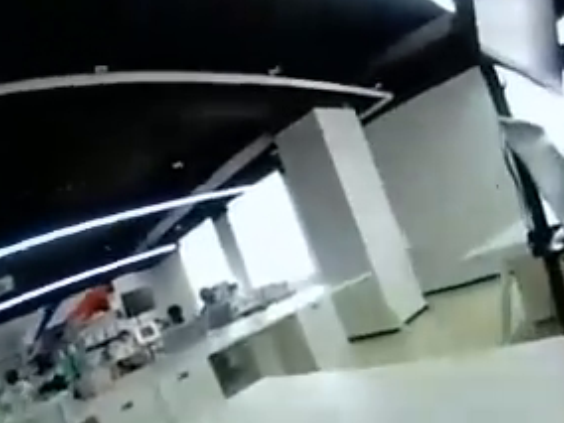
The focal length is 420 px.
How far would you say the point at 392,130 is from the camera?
17.152 ft

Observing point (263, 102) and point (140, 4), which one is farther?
point (263, 102)

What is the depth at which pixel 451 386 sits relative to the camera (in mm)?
548

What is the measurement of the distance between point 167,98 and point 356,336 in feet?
10.79

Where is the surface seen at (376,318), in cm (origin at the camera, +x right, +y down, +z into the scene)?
(103.0, 118.8, 444.5)

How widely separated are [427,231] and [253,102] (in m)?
2.61

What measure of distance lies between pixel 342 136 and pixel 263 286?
2310 mm

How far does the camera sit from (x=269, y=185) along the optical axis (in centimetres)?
584.3

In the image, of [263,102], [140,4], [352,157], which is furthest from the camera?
[352,157]

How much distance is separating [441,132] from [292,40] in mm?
2312

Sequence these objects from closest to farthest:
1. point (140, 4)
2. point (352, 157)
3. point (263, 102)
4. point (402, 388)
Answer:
point (402, 388) → point (140, 4) → point (263, 102) → point (352, 157)

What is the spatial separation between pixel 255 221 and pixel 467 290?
3051mm

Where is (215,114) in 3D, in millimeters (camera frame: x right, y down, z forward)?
(-719, -990, 4201)

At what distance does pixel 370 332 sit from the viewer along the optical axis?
4.51 metres

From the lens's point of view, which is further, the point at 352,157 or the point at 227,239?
the point at 227,239

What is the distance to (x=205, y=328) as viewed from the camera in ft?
14.23

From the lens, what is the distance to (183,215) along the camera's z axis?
5.91 meters

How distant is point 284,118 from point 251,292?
7.825ft

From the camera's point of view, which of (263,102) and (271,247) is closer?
(263,102)

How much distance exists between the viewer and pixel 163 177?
197.74 inches

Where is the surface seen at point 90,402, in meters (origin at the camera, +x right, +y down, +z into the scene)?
(-1.373, 1.142, 2.387)

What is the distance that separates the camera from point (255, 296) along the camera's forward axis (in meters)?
5.72

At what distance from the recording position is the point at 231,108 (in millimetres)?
4229
